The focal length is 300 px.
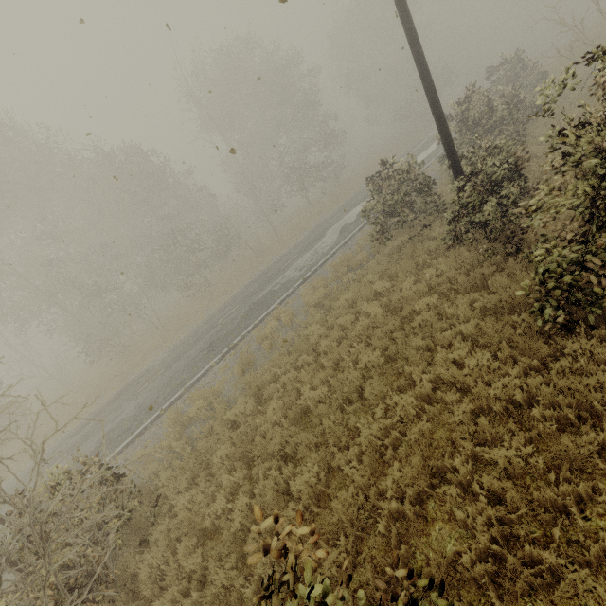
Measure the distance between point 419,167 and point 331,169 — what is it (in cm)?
2182

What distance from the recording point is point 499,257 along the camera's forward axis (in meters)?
7.82

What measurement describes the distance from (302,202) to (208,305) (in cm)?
2421

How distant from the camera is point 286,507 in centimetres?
556

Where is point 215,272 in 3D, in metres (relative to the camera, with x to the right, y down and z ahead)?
(-9.13, -3.21, 31.59)

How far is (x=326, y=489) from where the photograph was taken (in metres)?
5.28

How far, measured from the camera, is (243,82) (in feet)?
88.3

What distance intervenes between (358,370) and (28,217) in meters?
27.9

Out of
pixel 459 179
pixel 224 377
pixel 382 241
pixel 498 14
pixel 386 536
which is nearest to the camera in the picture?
pixel 386 536

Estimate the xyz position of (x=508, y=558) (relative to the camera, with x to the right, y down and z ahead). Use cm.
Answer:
(227, 281, 334)

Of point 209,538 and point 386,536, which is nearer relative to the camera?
point 386,536

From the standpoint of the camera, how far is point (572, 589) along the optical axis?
3055 mm

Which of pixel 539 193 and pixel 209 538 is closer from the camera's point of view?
pixel 539 193

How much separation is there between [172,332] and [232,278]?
6308 millimetres

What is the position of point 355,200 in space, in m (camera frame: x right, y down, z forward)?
(3.98, -7.77, 22.92)

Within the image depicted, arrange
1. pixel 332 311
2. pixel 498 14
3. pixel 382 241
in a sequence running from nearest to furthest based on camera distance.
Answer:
pixel 332 311 → pixel 382 241 → pixel 498 14

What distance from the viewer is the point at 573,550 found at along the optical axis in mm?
3096

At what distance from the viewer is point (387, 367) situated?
24.0 feet

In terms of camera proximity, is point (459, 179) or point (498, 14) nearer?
point (459, 179)

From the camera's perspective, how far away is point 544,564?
3.23 metres

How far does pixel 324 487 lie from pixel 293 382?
10.4ft
